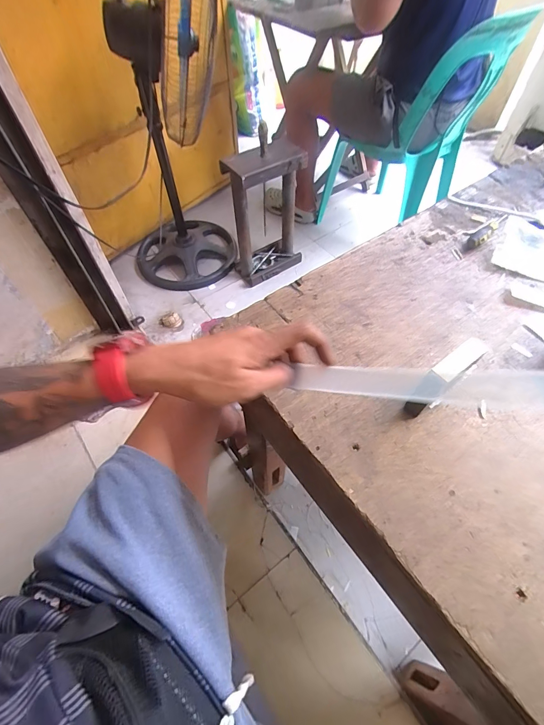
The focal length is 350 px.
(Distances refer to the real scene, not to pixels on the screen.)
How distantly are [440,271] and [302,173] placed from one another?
1214 millimetres

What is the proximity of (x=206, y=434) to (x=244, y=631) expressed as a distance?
42.3cm

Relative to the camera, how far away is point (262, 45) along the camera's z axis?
1.639m

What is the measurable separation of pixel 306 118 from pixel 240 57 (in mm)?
715

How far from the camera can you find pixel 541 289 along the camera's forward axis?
18.96 inches

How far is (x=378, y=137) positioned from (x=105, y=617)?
141.6 cm

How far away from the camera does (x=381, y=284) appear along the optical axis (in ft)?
1.607

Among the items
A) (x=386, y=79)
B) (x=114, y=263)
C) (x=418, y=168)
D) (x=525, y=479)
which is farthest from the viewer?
(x=114, y=263)

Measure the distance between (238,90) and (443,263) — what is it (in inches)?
76.16

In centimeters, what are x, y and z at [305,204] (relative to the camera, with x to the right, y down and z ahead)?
(16.2, -75.6, 164.1)

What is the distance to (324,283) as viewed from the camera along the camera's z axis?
1.617 ft

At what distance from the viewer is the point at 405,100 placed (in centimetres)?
105.6

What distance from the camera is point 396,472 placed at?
34.6 cm

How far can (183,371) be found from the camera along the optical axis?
11.10 inches

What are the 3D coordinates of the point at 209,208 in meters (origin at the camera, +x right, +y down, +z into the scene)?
(-0.307, -0.752, 1.689)

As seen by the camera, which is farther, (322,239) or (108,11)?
(322,239)

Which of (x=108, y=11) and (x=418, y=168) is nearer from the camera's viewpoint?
(x=108, y=11)

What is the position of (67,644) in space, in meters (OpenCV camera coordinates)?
(-0.194, 0.267, 0.333)

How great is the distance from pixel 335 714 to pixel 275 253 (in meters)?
1.373

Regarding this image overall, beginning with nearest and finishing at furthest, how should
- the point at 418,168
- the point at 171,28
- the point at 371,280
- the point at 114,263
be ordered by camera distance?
1. the point at 371,280
2. the point at 171,28
3. the point at 418,168
4. the point at 114,263

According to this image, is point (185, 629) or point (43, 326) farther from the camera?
point (43, 326)

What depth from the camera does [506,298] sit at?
1.547ft

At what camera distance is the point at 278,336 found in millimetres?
301
